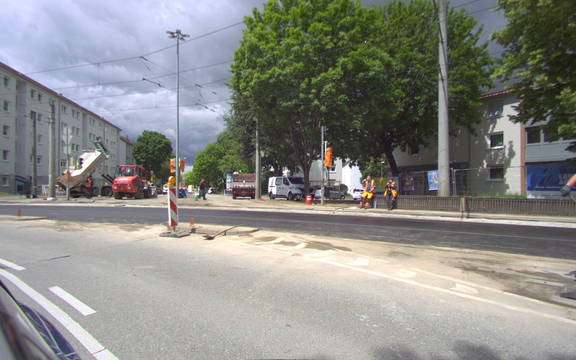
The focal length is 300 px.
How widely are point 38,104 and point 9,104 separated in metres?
5.48

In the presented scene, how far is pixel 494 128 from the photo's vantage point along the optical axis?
2486 cm

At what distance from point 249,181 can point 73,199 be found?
46.5 feet

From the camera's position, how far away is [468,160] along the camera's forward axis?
2655cm

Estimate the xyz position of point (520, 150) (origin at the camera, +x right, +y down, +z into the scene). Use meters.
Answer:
(18.43, -2.18, 23.33)

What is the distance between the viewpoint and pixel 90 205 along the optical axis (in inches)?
715

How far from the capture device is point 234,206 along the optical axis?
16.9 meters

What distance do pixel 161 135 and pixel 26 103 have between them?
121 ft

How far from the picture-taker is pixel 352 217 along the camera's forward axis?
1138 cm

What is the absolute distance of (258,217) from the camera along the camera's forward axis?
1170 centimetres

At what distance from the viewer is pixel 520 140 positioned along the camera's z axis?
23.4 meters

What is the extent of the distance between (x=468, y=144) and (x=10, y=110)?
49.1m

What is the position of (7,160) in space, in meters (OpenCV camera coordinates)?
(-31.84, -2.06, 34.45)

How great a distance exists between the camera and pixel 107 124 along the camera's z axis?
6321 cm

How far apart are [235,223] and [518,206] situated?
1065 cm

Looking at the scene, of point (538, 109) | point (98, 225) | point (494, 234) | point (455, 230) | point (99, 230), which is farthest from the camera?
point (538, 109)

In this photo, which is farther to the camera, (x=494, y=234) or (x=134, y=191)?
(x=134, y=191)

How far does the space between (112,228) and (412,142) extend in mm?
23792

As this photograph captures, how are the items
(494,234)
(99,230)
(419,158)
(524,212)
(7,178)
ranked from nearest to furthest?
(494,234) → (99,230) → (524,212) → (419,158) → (7,178)

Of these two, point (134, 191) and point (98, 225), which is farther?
point (134, 191)

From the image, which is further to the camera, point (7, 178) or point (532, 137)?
point (7, 178)

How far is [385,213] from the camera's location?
41.8 ft

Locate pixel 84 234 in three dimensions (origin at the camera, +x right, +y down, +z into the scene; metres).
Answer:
(-5.57, 1.50, 8.36)
